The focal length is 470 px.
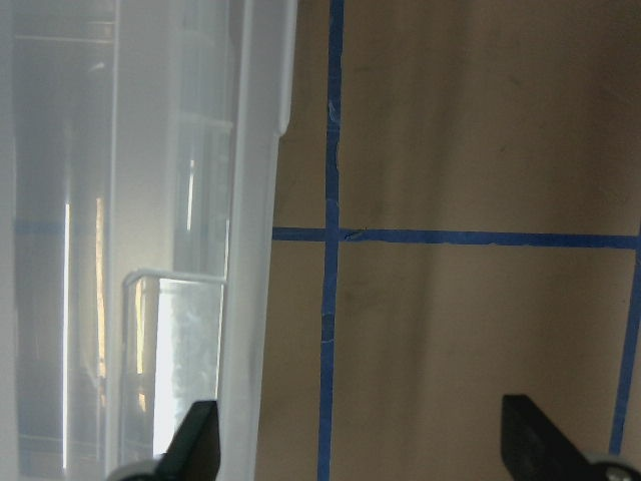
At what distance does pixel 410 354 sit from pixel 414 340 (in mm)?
12

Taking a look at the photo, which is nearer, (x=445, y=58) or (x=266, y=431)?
(x=445, y=58)

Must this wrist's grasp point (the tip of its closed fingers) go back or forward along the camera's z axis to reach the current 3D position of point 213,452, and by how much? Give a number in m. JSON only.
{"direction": "back", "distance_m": 0.022}

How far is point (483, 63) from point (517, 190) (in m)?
0.096

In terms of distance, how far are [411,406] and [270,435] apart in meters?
0.116

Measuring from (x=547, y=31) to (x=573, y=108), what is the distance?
58 mm

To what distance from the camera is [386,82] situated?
0.337m

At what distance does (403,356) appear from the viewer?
370mm

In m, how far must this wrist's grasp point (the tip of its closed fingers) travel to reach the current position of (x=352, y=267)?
0.202

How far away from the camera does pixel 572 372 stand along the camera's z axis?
0.372m

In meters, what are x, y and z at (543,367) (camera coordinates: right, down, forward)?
(0.176, 0.101, 0.372)

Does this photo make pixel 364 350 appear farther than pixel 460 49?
Yes

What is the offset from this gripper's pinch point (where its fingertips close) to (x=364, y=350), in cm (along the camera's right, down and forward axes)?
(2.1, 2.9, 20.9)

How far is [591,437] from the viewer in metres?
0.381

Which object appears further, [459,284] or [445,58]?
[459,284]

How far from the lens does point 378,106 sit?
0.340m

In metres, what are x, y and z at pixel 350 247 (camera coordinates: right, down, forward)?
(0.021, 0.005, 0.356)

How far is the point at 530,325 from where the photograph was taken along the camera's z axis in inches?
14.42

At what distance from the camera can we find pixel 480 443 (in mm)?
382

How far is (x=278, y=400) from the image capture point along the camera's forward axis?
0.375 m

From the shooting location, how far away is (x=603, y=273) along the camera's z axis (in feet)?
1.180

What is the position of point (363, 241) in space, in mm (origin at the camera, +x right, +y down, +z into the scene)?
(31, 0, 356)

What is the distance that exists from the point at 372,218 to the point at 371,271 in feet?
0.132

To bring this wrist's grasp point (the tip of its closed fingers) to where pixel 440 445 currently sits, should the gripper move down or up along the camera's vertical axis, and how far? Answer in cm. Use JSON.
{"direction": "down", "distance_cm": 11.0}

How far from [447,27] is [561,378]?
285 millimetres
